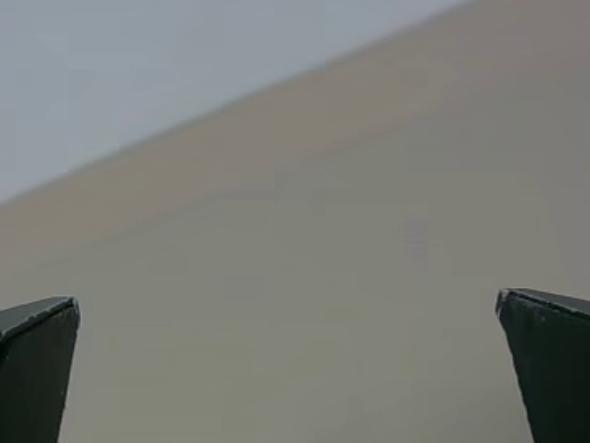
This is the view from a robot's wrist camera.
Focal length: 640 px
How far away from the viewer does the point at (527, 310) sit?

Approximately 10.0 cm

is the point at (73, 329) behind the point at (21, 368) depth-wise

Yep

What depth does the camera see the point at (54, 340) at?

Approximately 8.8 cm

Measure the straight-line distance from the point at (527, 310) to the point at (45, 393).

Approximately 7.1 cm

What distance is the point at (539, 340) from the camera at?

Approximately 9.6 cm

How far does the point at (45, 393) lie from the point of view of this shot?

Approximately 8.3 cm

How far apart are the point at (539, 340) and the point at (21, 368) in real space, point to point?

Approximately 7.2 cm

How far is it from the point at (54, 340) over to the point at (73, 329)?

Approximately 1.1 cm

